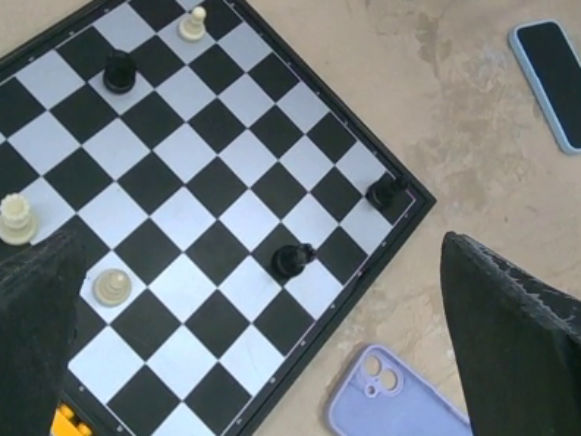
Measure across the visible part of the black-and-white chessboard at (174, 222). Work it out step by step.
Real size ≈ 31.2 cm
Opposite edges: (12, 52), (307, 361)
Apparent size = √((307 − 12)² + (361 − 52)²) = 427 px
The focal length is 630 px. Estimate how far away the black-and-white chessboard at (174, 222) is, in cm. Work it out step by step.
Depth = focal length × real size / apparent size = 630 × 31.2 / 427 = 46.0 cm
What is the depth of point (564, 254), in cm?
61.3
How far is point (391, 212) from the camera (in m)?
0.532
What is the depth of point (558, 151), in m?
0.658
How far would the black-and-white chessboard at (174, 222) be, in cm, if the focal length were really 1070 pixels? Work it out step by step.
Depth = focal length × real size / apparent size = 1070 × 31.2 / 427 = 78.2 cm
